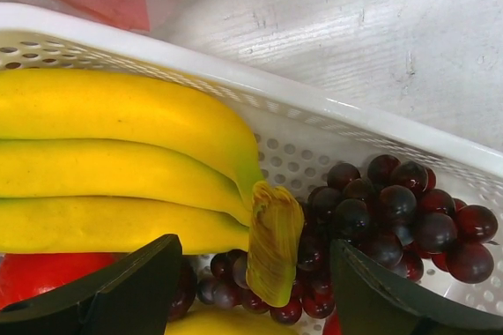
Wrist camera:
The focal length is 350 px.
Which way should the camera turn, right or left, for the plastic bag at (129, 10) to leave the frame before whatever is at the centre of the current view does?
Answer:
right
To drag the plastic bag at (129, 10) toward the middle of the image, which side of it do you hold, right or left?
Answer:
right
